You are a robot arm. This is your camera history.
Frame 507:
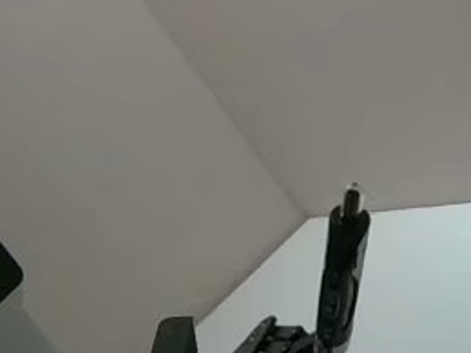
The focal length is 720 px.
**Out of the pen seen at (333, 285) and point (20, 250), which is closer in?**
the pen seen at (333, 285)

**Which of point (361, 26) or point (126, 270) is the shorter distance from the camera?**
point (361, 26)

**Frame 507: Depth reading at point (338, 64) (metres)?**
0.737 m

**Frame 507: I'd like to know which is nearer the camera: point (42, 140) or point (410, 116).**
point (410, 116)

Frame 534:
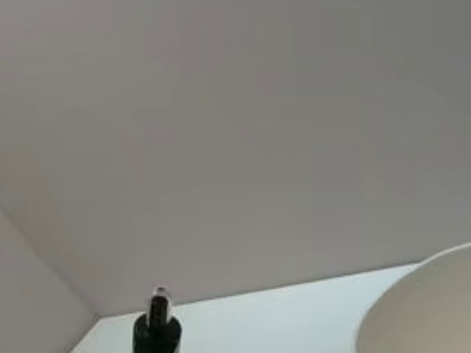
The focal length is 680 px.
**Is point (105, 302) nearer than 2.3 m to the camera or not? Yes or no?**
yes

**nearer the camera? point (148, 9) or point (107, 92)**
point (148, 9)

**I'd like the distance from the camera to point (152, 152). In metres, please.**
0.666 m

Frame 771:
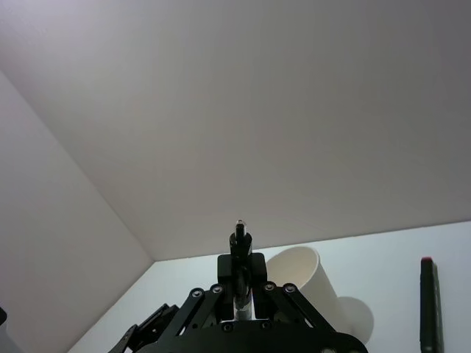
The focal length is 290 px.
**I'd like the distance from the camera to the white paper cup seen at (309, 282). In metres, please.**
0.300 m

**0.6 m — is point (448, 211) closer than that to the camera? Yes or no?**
yes

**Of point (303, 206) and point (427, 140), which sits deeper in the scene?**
point (303, 206)

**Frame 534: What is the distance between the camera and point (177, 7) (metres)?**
0.535 m

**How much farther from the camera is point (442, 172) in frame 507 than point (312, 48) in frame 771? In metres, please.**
0.368 m

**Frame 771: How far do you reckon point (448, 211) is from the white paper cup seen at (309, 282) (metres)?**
0.249 m

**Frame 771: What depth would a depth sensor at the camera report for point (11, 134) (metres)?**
0.754 m

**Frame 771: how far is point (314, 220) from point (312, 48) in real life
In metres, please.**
0.297 m

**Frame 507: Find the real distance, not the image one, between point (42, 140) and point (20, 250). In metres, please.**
0.131 m

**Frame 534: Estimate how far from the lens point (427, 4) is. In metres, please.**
0.440 m

